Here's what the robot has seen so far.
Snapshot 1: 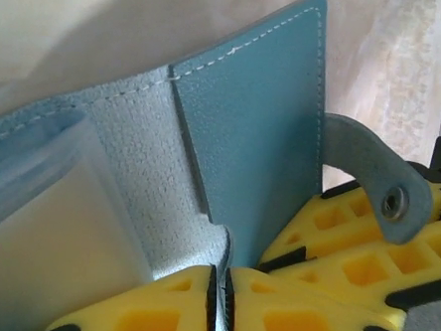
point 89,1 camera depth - 7.5 cm
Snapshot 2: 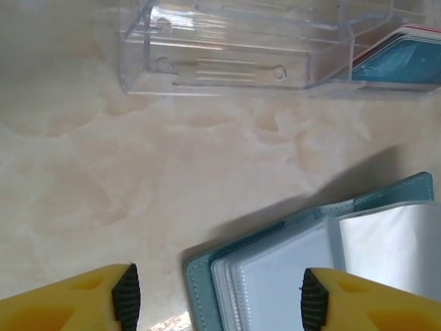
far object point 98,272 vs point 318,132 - Point 318,132
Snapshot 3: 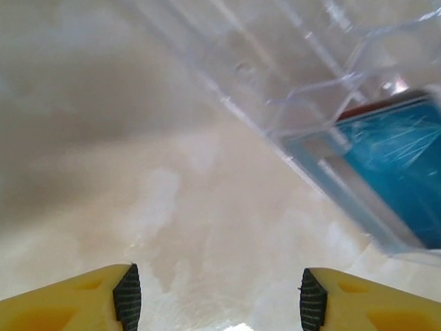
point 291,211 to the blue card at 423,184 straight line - 4.8 cm
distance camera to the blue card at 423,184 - 13.6 cm
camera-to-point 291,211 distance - 15.6 cm
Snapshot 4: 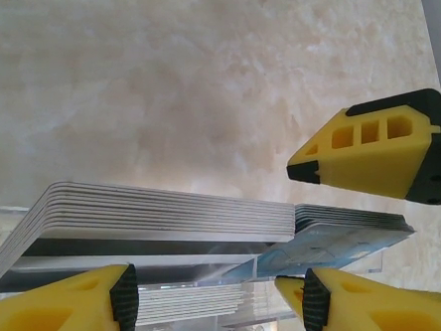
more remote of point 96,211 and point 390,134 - Point 390,134
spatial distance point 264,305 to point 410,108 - 17.7 cm
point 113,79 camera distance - 22.7 cm
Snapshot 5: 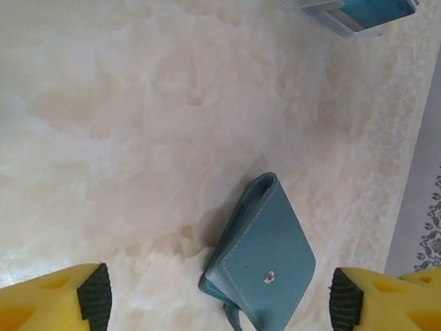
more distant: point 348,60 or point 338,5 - Point 348,60
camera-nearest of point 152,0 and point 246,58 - Point 152,0
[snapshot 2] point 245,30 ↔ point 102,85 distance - 7.4 cm
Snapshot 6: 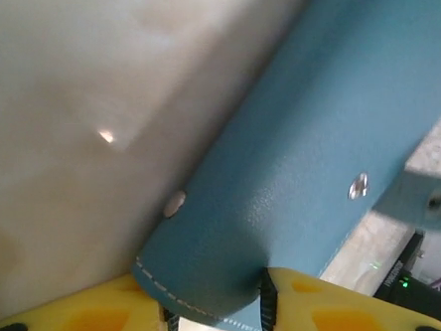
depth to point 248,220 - 9.0 cm
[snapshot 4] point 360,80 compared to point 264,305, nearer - Point 264,305
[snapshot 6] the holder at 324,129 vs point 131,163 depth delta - 2.2 cm
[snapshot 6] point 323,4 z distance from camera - 9.3 cm
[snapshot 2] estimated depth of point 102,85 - 15.7 cm
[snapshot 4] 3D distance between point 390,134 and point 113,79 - 15.3 cm
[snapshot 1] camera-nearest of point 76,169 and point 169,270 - Point 76,169
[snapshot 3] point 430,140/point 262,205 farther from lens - Point 262,205
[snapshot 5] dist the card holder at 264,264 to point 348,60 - 19.9 cm
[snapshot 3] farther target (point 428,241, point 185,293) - Point 428,241
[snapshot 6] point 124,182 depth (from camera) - 7.5 cm
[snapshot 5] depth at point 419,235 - 75.7 cm
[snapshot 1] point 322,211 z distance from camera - 13.4 cm
